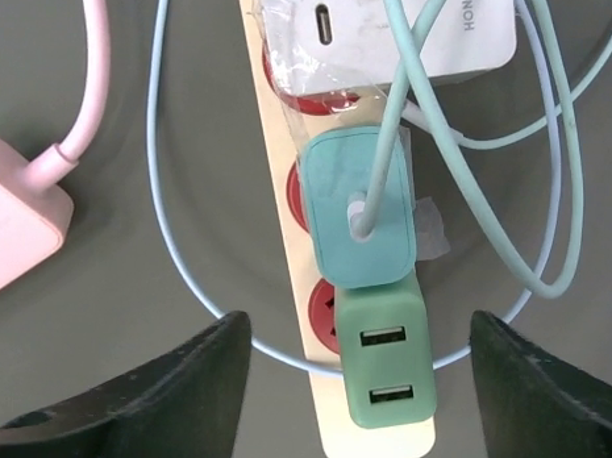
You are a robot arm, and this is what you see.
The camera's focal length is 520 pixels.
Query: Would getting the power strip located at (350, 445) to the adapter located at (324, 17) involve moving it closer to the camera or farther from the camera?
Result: Closer
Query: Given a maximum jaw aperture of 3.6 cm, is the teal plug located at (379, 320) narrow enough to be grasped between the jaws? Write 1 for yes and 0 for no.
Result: 1
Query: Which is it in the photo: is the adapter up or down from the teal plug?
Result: Up
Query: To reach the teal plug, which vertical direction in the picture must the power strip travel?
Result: Up
